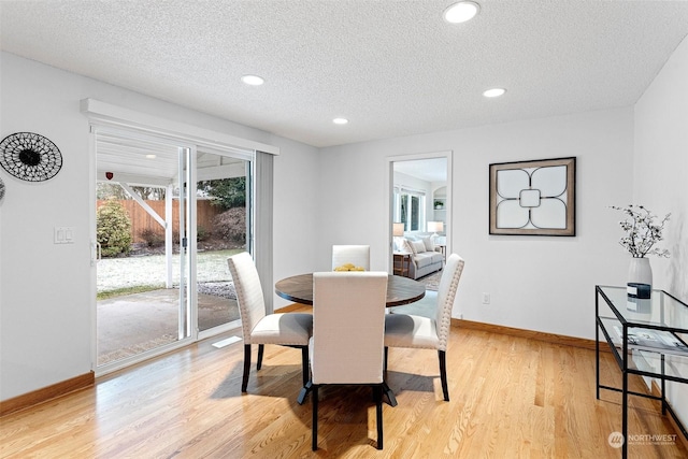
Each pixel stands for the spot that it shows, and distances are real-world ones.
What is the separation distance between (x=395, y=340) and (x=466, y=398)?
0.67 metres

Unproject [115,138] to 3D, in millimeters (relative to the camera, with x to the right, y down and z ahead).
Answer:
(-1939, -776, 2938)

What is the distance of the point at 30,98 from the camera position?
2.35m

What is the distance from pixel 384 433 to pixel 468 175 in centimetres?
301

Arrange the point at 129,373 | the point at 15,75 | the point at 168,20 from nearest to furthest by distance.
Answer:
1. the point at 168,20
2. the point at 15,75
3. the point at 129,373

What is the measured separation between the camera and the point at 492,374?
2859 millimetres

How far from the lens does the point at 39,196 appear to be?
2406 millimetres

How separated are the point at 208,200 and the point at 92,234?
117 centimetres

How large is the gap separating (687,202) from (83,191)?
4.00 meters

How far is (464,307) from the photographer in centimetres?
412

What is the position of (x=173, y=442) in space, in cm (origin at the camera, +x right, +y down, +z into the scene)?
(-97, 121, 196)

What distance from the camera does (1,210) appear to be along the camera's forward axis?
224 cm

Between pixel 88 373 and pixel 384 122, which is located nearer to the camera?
pixel 88 373

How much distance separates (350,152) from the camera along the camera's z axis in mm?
4988

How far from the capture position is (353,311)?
1.89 metres

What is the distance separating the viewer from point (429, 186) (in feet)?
36.8

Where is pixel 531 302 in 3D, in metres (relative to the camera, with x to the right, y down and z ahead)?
(2.02, 0.79, 3.73)

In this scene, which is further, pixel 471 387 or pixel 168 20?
pixel 471 387

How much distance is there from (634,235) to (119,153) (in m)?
4.00

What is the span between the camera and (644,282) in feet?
7.10

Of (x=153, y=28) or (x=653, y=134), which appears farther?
(x=653, y=134)

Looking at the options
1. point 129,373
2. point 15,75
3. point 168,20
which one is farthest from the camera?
point 129,373

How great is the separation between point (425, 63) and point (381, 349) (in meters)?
1.91
